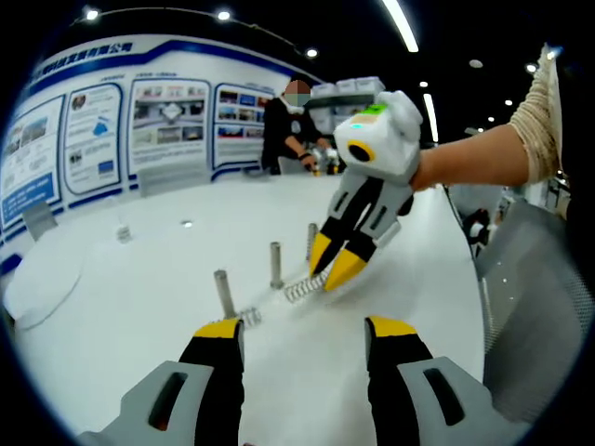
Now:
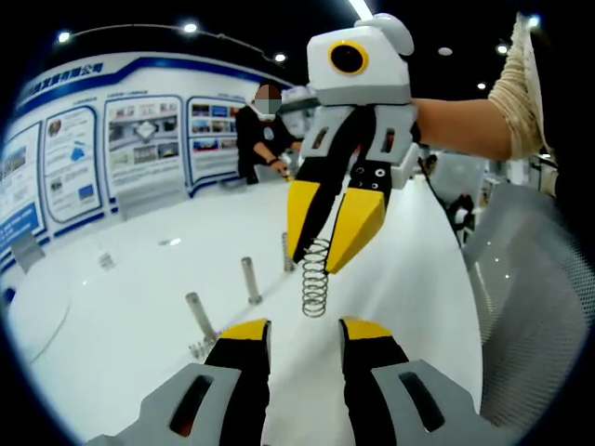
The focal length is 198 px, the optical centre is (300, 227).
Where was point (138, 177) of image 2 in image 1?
[161, 156]
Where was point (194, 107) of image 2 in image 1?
[222, 93]
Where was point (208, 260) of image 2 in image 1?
[231, 243]
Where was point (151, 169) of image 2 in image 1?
[174, 150]
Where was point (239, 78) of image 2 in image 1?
[269, 69]
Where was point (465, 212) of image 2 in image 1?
[480, 226]
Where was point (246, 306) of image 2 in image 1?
[268, 289]
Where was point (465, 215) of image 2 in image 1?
[480, 229]
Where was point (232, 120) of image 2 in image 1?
[260, 110]
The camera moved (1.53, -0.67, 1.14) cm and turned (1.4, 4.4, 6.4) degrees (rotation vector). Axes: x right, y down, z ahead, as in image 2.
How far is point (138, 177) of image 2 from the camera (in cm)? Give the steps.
In image 1: (161, 156)
Lens distortion: too large to triangulate
Depth ≈ 145.3 cm
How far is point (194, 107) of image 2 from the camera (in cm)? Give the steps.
In image 1: (222, 93)
Lens distortion: too large to triangulate
Depth ≈ 178.5 cm
